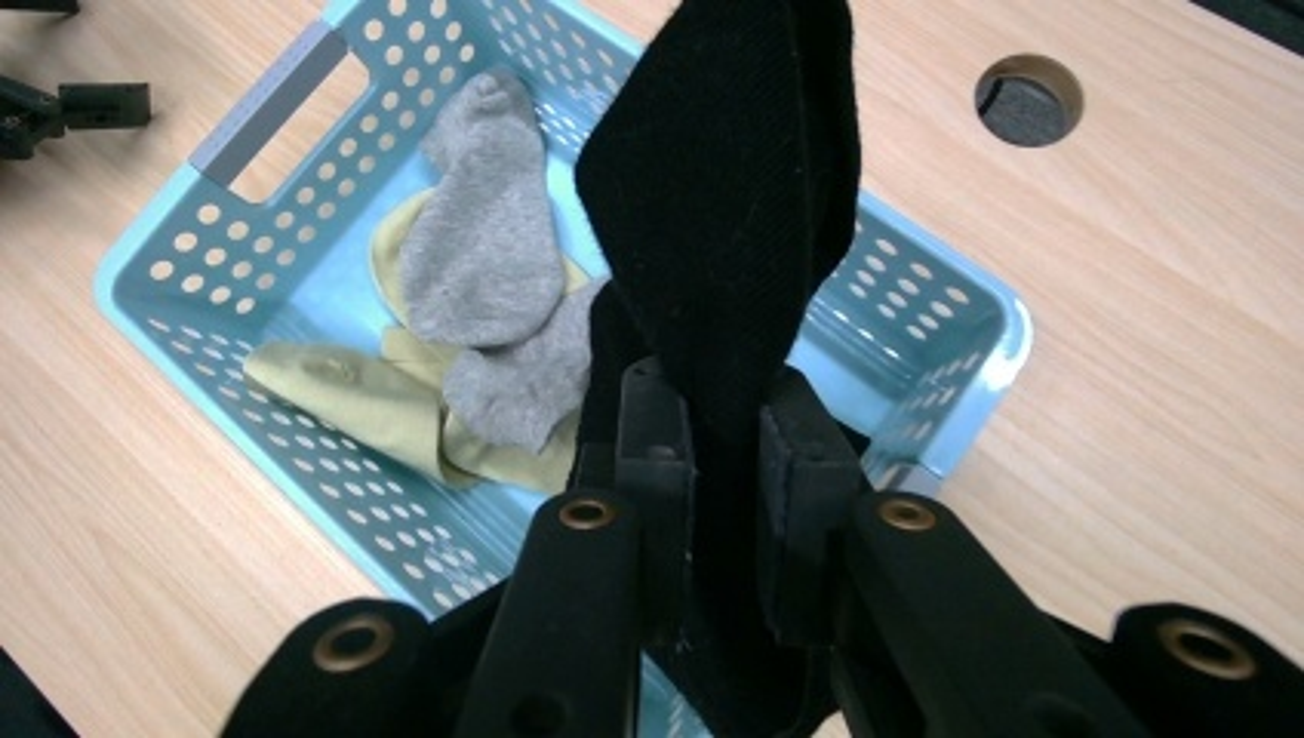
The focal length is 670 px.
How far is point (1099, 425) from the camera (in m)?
0.29
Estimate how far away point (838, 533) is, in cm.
7.7
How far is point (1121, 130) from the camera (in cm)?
31.1
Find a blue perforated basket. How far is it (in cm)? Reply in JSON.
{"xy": [232, 272], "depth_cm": 30.0}
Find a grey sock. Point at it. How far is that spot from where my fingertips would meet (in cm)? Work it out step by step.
Where the fingertips would meet: at (703, 407), depth: about 11.2 cm
Grey sock: at (481, 275), depth: about 30.4 cm
Forward = object depth - fingertip depth = 30.4 - 11.2 = 19.2 cm
Right of the fingertips: about -8.6 cm
Down from the fingertips: about -4.9 cm
Total distance = sqrt(forward^2 + right^2 + down^2) = sqrt(19.2^2 + (-8.6)^2 + (-4.9)^2) = 21.6 cm
